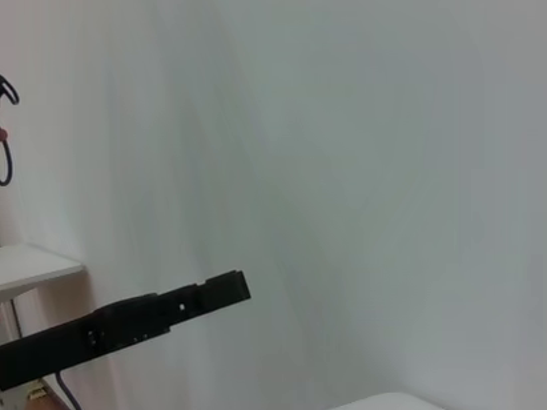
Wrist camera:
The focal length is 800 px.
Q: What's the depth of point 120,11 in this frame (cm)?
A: 132.4 cm.
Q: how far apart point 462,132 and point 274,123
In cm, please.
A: 31.6 cm.
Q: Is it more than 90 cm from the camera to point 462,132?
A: No.
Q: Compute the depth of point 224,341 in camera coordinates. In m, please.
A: 1.213 m.
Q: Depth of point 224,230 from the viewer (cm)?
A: 113.3 cm.
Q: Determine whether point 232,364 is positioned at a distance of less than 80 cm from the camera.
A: No.
